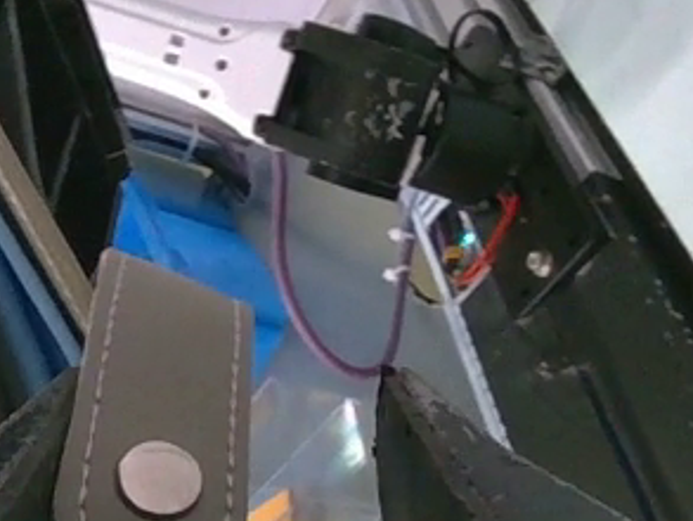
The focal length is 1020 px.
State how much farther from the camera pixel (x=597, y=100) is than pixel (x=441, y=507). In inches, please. 18.1 inches farther.
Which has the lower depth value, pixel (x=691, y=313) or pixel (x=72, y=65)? Pixel (x=72, y=65) is closer to the camera.
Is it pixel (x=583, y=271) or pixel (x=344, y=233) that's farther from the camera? It's pixel (x=344, y=233).
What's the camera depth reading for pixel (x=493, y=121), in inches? Close to 22.4 inches.
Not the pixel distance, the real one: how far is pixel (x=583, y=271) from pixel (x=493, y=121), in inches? Estimated: 3.8 inches.
